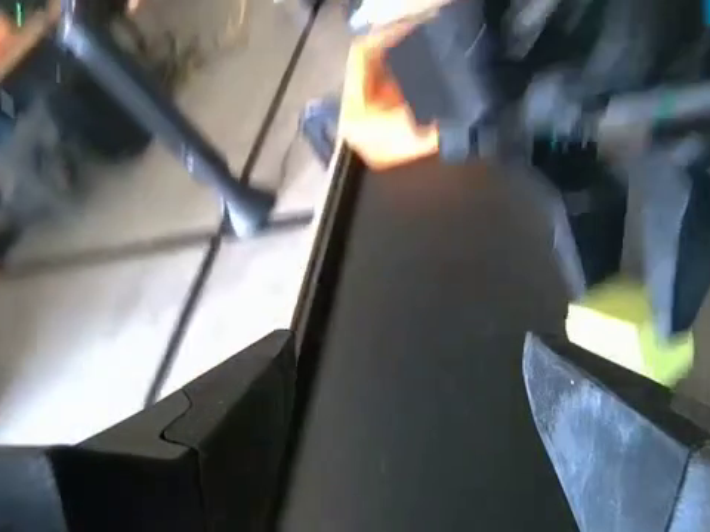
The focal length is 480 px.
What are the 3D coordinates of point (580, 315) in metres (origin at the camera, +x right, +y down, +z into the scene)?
(0.084, 0.018, 0.175)

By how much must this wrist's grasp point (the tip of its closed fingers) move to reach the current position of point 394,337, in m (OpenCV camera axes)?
(0.020, 0.041, 0.300)

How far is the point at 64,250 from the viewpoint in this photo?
2.95 meters

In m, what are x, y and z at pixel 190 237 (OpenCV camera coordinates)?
(-0.797, -0.139, 2.351)

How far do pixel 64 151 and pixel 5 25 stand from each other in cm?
76.5

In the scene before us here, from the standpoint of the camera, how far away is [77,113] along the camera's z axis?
3.10 metres

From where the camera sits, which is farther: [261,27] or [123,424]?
[261,27]

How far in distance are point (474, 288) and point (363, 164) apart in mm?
238

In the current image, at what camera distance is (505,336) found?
14.20 inches

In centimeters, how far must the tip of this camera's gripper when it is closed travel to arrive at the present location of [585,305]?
9.8

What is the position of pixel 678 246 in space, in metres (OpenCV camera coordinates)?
(0.102, -0.006, 0.146)

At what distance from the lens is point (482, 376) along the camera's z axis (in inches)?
13.83

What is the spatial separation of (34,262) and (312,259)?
3.23 metres

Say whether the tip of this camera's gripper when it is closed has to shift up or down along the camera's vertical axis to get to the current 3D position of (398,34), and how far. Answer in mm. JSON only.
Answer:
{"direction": "up", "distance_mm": 92}

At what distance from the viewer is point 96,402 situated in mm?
1943

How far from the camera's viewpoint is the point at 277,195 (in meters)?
2.21

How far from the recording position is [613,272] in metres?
0.19

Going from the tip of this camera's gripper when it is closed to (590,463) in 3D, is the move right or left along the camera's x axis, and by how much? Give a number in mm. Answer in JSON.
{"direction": "right", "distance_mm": 26}

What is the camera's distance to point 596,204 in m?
0.19

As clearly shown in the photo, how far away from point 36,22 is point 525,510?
138.64 inches

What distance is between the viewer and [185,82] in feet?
12.15

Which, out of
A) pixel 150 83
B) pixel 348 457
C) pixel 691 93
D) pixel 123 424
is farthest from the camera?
pixel 150 83

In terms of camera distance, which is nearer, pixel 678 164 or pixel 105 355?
pixel 678 164

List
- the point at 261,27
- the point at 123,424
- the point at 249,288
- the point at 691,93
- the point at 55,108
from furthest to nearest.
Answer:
1. the point at 261,27
2. the point at 55,108
3. the point at 249,288
4. the point at 691,93
5. the point at 123,424

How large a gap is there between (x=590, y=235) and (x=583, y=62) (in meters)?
0.07

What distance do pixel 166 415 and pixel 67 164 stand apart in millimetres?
3836

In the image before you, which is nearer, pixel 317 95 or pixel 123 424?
pixel 123 424
